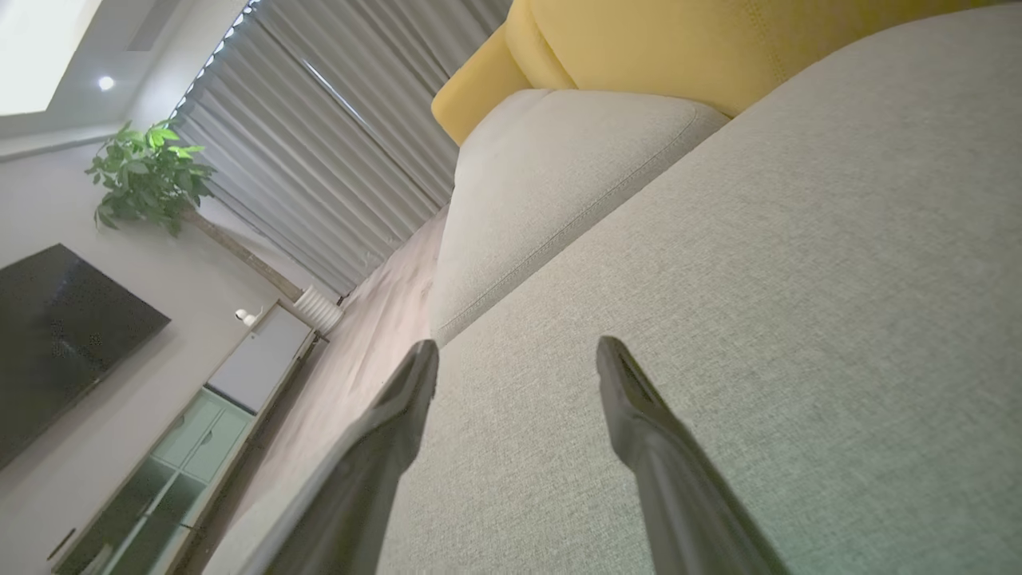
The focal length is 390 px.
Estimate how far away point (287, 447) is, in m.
1.97
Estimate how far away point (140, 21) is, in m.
2.53
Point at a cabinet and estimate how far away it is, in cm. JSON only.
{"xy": [207, 423], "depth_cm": 200.0}
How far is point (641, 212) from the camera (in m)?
0.35
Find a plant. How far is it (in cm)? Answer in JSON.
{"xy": [148, 172], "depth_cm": 251.8}
